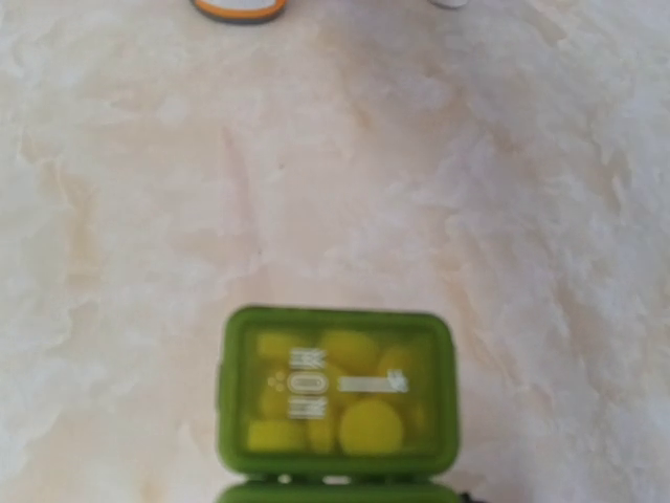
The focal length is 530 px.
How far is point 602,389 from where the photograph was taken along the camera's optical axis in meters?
0.202

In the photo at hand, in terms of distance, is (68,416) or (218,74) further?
(218,74)

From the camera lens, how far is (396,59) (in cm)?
26.6

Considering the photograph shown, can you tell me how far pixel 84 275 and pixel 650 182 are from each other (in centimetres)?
28.3

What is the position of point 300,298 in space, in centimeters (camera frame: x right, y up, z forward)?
(-1.0, -1.7, 19.3)

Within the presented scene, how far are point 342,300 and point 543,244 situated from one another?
9.9cm

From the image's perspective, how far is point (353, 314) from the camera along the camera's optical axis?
9.1cm

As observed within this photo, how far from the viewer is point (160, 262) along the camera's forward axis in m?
0.188

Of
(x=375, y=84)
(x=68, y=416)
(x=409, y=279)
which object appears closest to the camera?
(x=68, y=416)

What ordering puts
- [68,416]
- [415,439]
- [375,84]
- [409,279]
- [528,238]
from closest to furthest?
1. [415,439]
2. [68,416]
3. [409,279]
4. [528,238]
5. [375,84]

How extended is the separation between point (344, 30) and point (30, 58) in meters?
0.156

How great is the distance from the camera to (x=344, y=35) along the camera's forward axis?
0.267 metres

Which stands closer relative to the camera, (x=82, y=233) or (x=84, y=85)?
(x=82, y=233)

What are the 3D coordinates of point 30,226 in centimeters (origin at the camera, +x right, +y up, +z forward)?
(-11.1, 0.9, 18.3)

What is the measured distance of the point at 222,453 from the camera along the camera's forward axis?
8.1 cm

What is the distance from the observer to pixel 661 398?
8.10 inches

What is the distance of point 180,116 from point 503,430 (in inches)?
7.10

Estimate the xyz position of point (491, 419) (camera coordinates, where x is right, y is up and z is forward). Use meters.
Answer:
(0.059, -0.061, 0.186)

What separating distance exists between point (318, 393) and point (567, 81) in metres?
0.282

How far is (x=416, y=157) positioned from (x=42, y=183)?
0.158 metres

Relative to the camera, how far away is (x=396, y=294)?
0.663ft

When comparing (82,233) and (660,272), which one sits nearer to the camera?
(82,233)

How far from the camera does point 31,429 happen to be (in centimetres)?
15.2
